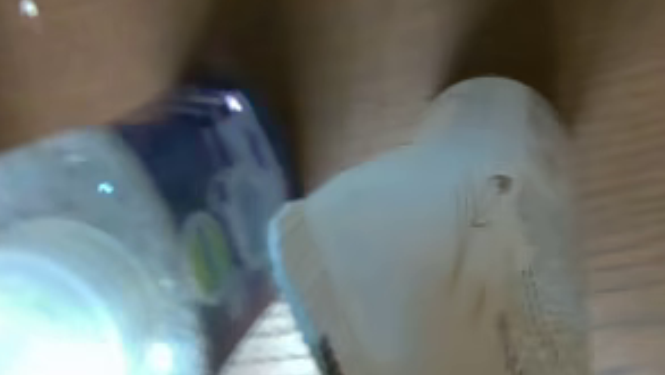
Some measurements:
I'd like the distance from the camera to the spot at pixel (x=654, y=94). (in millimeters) 237
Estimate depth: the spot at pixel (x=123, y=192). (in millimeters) 177
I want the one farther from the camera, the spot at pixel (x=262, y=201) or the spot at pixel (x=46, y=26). spot at pixel (x=46, y=26)
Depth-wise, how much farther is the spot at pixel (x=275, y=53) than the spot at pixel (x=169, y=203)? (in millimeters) 76
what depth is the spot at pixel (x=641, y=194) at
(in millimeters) 247
